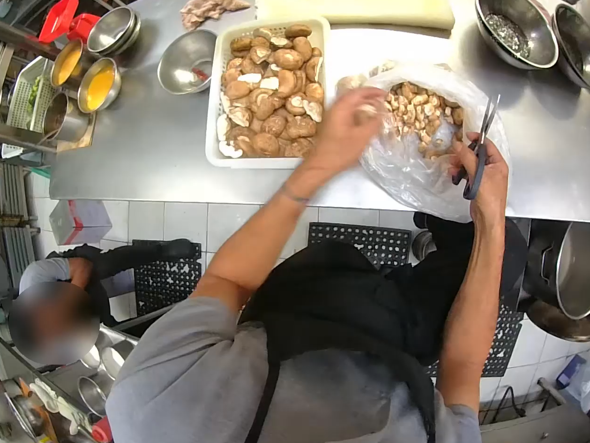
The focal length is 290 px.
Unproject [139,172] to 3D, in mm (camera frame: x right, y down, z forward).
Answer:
(-397, -127, 660)

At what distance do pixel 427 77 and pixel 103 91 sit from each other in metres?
0.849

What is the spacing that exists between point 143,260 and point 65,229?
20.17 inches

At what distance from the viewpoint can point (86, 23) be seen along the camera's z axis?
1.874ft

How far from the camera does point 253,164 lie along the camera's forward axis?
0.494 meters

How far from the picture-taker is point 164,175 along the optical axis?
65.0 cm

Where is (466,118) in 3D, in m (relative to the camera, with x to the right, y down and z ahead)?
(0.315, -0.181, 0.432)

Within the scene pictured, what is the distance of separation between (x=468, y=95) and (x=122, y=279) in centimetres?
174.3

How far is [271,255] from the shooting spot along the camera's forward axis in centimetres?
41.3

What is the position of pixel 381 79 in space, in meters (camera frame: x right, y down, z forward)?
(0.150, -0.235, 0.429)

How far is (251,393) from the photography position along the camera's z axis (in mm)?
200

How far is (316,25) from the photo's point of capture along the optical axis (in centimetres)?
47.8

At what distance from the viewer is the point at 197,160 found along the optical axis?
0.640m

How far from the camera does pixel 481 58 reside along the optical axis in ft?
1.574

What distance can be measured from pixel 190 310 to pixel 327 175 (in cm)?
23.5

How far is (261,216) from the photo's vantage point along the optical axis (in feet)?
1.281
